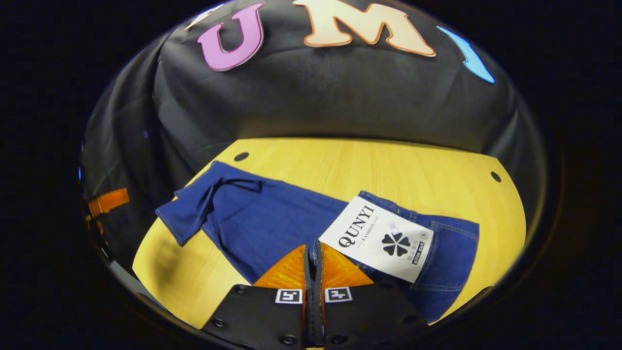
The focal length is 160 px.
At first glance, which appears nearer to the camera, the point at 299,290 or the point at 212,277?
the point at 299,290

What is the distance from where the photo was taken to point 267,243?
0.694 ft

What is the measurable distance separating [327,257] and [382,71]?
0.404 metres

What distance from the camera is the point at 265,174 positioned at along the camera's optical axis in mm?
375

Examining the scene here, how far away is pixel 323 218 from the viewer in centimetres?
23.9

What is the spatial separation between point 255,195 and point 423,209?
331mm

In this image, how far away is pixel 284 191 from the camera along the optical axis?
0.949 ft

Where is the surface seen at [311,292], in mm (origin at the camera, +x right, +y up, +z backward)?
(0, -72, -66)

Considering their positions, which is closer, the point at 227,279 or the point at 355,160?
the point at 227,279

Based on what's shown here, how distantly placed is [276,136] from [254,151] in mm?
101

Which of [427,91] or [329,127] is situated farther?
[329,127]

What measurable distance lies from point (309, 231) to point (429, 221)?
0.189 metres

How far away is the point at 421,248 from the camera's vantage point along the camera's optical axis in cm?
14.7

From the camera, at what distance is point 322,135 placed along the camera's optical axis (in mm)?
457

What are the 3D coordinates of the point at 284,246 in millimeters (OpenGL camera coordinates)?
(-40, -112, -205)

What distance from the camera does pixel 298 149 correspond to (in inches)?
17.66

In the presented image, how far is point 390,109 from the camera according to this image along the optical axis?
321mm
